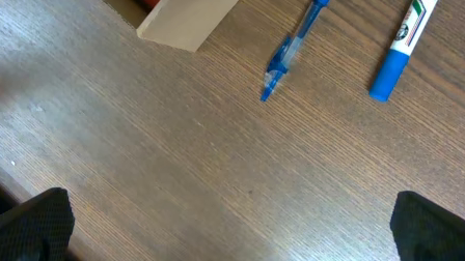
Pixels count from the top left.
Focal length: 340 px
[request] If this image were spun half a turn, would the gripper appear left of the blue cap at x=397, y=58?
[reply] no
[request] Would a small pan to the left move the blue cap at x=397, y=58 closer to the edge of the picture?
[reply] yes
